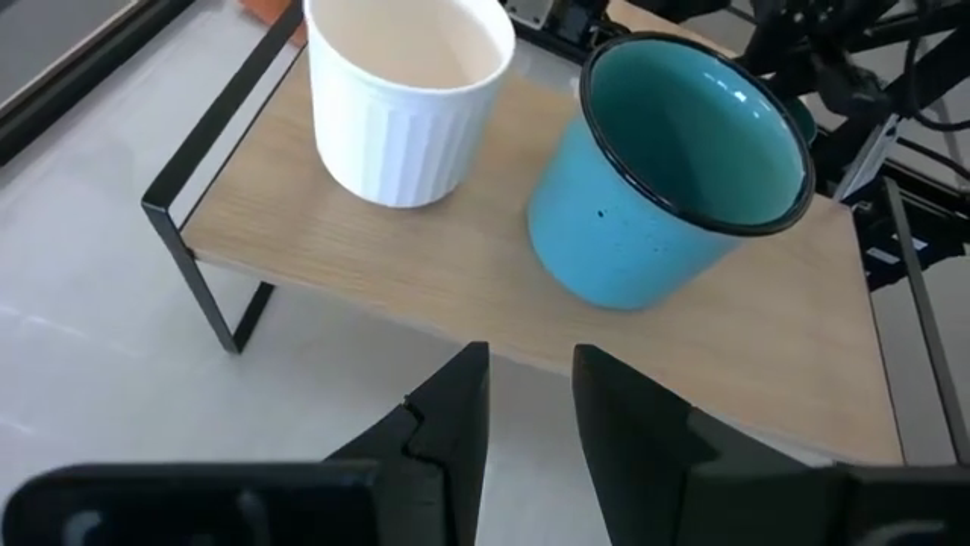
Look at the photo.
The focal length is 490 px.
If the robot picked up the teal mug at pixel [678, 176], it would carry it to the white mug at pixel [409, 55] by moving it to the left in the frame.
Toward the teal mug at pixel [678, 176], the white mug at pixel [409, 55] must move in the image in this vertical direction: down.
